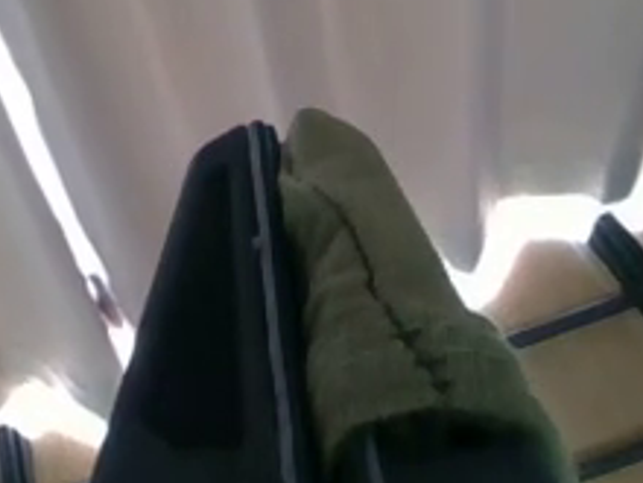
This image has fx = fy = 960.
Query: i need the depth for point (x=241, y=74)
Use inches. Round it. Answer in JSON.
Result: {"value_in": 32}
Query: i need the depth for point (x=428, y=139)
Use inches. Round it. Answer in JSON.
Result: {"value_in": 38}
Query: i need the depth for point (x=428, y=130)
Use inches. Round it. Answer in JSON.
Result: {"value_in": 38}
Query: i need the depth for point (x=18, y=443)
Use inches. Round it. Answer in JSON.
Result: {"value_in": 42}
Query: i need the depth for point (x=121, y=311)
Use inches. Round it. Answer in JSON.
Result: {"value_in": 39}
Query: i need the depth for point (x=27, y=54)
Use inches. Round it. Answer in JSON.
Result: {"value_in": 28}
